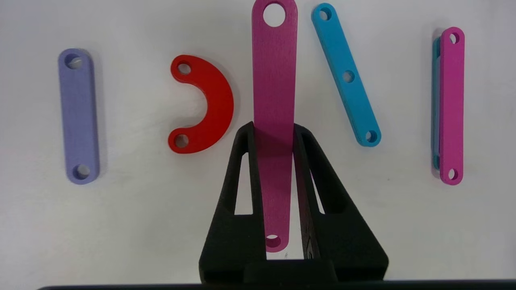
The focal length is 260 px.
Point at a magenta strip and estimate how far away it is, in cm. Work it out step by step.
Pixel: (274, 80)
Endpoints: (254, 126), (294, 126)
Apparent span = 294 - 254 = 40 px
True span ≈ 1.8 cm
Distance from the camera = focal length × true span / apparent span = 260 × 1.8 / 40 = 11.7 cm
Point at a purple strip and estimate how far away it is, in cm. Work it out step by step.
Pixel: (78, 116)
Endpoints: (74, 48), (83, 184)
Apparent span = √((83 - 74)² + (184 - 48)²) = 136 px
True span ≈ 8.8 cm
Distance from the camera = focal length × true span / apparent span = 260 × 8.8 / 136 = 16.8 cm
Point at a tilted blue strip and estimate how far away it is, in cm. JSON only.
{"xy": [346, 74], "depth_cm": 20.6}
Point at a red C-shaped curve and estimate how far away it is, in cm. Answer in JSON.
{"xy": [221, 104], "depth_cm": 18.5}
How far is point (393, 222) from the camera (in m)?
0.216
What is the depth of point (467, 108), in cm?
23.2
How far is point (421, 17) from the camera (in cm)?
22.5
